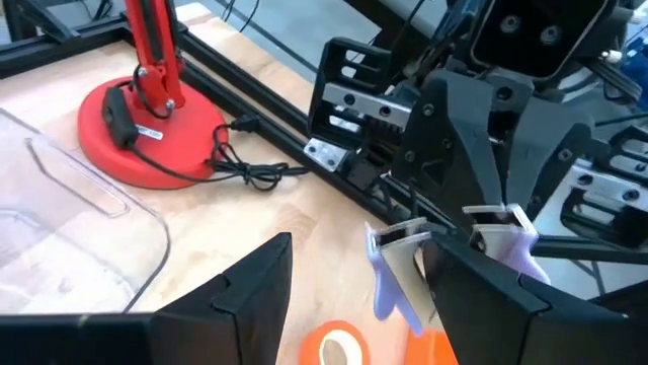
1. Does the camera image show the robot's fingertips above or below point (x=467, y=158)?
below
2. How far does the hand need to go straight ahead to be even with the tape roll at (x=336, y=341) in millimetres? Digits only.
130
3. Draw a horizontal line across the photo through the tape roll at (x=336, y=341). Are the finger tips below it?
no
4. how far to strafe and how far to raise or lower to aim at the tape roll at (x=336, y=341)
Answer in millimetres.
2 left; 174 down
